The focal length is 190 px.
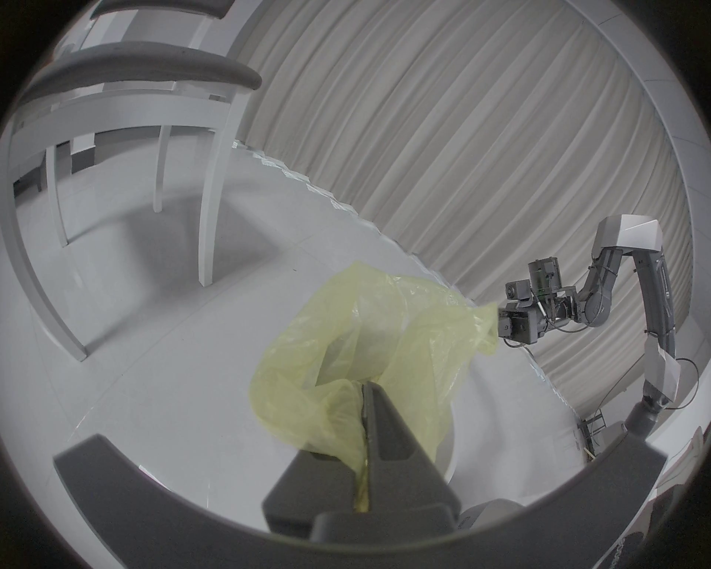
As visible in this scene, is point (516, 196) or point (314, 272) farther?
point (516, 196)

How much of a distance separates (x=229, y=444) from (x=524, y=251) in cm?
159.9

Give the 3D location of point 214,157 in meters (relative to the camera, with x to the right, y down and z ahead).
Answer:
(-0.227, -0.205, 0.228)

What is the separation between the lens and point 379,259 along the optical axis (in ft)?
3.273

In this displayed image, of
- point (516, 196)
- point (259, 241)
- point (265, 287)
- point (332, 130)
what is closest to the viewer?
point (265, 287)

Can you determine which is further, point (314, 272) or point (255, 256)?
point (314, 272)

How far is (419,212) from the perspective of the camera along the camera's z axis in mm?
1164

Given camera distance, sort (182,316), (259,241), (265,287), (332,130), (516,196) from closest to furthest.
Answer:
(182,316)
(265,287)
(259,241)
(516,196)
(332,130)

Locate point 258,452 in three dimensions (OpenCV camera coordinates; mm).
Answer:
(-171, 292, 245)

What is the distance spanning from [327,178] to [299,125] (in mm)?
460

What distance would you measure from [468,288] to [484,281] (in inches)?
4.99

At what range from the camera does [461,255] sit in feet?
3.902

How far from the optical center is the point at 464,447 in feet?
1.469

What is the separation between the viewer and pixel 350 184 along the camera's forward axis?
3.859 feet

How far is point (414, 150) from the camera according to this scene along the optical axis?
975mm

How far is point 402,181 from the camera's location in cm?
111.2

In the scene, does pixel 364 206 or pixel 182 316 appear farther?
pixel 364 206

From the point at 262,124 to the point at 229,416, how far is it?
1716 millimetres

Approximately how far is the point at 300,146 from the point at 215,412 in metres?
1.456

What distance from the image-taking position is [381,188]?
44.51 inches

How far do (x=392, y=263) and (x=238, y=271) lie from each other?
0.775 m

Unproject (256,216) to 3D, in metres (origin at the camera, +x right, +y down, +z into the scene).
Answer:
(-0.402, -0.276, 0.695)

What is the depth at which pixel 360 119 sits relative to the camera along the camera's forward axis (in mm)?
966
